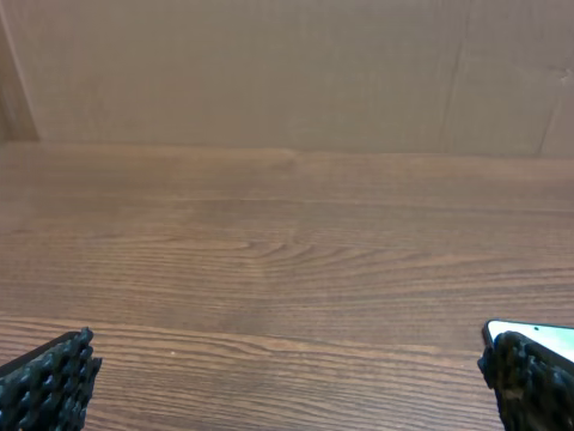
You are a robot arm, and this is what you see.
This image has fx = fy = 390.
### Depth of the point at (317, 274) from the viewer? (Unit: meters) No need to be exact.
0.37

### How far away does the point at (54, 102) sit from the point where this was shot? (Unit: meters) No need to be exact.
0.62

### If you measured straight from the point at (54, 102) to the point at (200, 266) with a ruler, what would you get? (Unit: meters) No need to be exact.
0.45

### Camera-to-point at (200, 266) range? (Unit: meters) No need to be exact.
0.38

